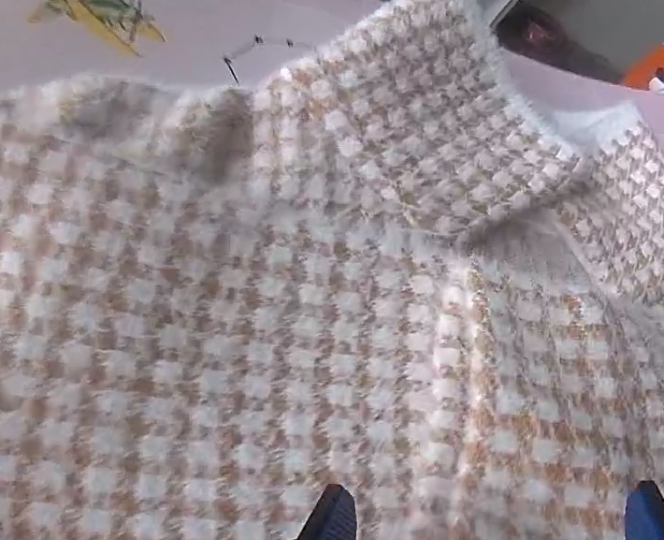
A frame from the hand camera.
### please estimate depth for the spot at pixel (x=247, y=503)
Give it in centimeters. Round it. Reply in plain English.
About 14 cm from the camera.

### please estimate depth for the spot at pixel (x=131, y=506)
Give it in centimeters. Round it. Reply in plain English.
About 13 cm from the camera.

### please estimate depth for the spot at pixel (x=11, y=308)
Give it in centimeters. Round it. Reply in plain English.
About 14 cm from the camera.

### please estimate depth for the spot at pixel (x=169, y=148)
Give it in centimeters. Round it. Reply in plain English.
About 19 cm from the camera.

